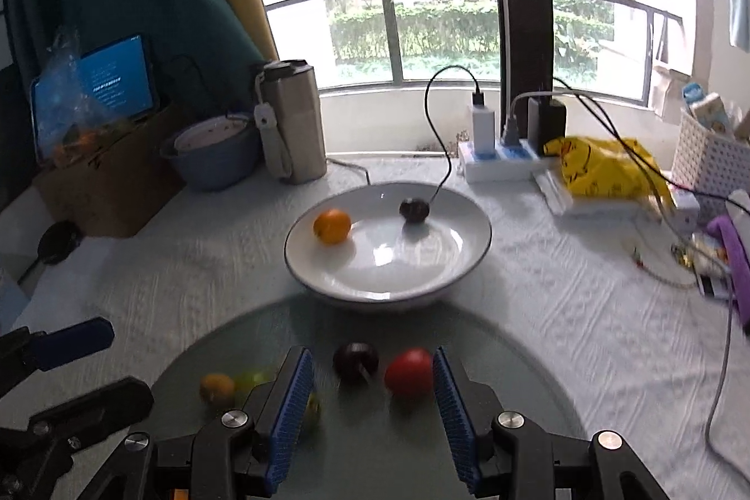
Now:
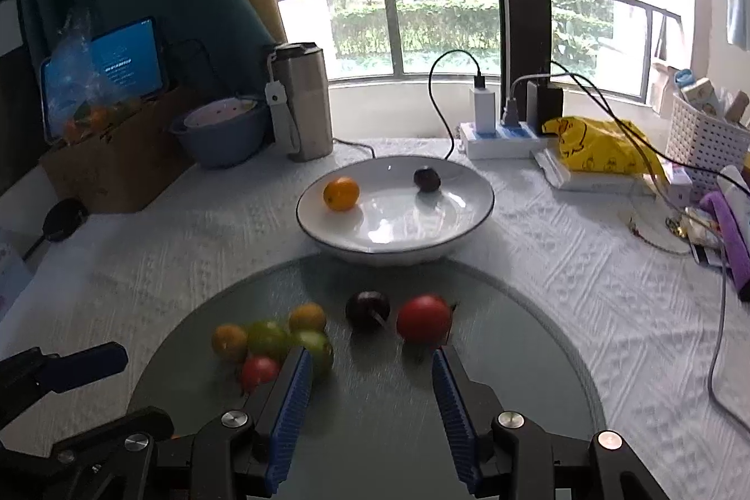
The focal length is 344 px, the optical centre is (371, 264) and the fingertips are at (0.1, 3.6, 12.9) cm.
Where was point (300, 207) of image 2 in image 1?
[289, 244]
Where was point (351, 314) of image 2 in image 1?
[339, 366]
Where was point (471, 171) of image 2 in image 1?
[468, 200]
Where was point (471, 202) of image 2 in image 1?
[467, 240]
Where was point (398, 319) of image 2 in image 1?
[386, 374]
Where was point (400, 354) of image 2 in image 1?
[389, 410]
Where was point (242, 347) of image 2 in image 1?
[229, 399]
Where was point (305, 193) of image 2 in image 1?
[295, 226]
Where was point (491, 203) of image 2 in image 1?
[488, 239]
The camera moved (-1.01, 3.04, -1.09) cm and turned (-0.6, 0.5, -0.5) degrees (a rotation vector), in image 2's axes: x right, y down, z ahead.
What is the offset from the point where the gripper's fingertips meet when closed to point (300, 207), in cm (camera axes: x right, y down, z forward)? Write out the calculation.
In image 1: (289, 244)
Lens distortion: small
With the camera's turn undone = (289, 244) rotated by (0.6, -0.5, 0.5) degrees = (286, 240)
Parallax in y = 240 - 207 = 33 px
Pixels from centre = 240 - 264 = -24 px
Depth = (focal length · move down - pixels from centre · move ahead) / parallax = (344 · 3.04 - (-24) · (-1.09)) / 33 = (1045.76 - 26.16) / 33 = 1019.6 / 33 = 30.9 cm
Right of the camera ≈ -6.5 cm
Down from the camera ≈ -5.3 cm
Offset = (right, down, depth) - fingertips = (-6.5, -5.3, 30.9) - (0.1, 3.6, 12.9) = (-6.6, -8.9, 18.0) cm
Would the fingertips close on that exact spot? no
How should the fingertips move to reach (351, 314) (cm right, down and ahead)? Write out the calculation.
In image 1: (339, 366)
Lens distortion: too large to triangulate
Depth by eye ≈ 22.2 cm
Right of the camera = (x - centre x) · depth / focal length = (351 - 371) · 22.2 / 344 = -1.3 cm
Down from the camera = (y - centre y) · depth / focal length = (314 - 264) · 22.2 / 344 = 3.2 cm
Offset = (right, down, depth) - fingertips = (-1.3, 3.2, 22.2) - (0.1, 3.6, 12.9) = (-1.4, -0.4, 9.3) cm
Would the fingertips close on that exact spot? no
